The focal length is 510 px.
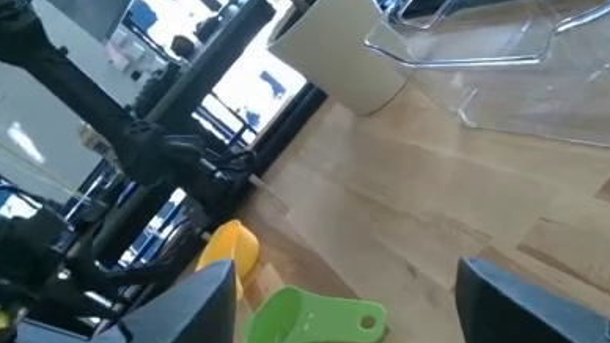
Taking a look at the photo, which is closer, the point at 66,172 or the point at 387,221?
the point at 387,221

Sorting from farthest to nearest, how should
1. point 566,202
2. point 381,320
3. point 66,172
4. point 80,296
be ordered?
point 66,172
point 80,296
point 381,320
point 566,202

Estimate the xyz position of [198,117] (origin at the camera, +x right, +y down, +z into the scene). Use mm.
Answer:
(-232, -118, 1125)

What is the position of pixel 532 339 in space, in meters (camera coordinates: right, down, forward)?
(0.035, 0.026, 0.077)

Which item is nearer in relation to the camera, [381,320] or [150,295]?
[381,320]

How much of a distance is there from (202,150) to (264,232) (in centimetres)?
20.9

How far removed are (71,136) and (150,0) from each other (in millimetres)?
1018

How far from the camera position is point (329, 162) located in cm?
60.6

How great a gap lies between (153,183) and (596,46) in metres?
0.56

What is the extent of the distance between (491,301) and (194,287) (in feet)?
0.17

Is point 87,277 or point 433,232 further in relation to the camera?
point 87,277

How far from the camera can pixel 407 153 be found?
0.48m

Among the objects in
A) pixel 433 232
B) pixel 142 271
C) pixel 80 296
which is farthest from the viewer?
pixel 142 271

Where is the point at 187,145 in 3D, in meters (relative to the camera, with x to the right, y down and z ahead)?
(-0.168, -0.037, 0.734)

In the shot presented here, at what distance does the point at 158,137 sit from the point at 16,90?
2970mm

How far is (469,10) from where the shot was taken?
0.58 meters

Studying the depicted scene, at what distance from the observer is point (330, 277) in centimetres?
43.7

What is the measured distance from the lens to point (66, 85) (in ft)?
2.17

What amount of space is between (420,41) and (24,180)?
330.6cm

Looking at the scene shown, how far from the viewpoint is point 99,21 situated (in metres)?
1.38

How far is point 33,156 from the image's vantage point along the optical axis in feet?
10.73

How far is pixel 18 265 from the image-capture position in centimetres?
51.6

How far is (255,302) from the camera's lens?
1.670ft
